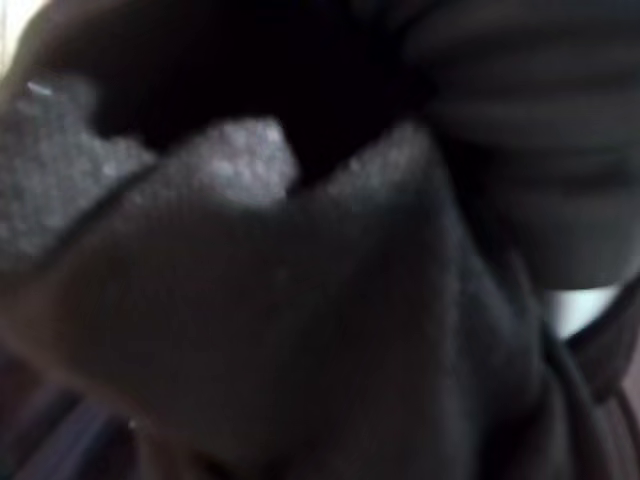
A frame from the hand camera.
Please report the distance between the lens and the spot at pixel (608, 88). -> ~4.8 centimeters.
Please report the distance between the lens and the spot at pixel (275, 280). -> ~5.7 centimeters.
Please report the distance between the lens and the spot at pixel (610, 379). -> ~8.9 centimeters.
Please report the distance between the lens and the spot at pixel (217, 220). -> ~5.7 centimeters.
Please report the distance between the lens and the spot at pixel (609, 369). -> ~8.8 centimeters.
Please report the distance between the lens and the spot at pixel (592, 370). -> ~8.6 centimeters.
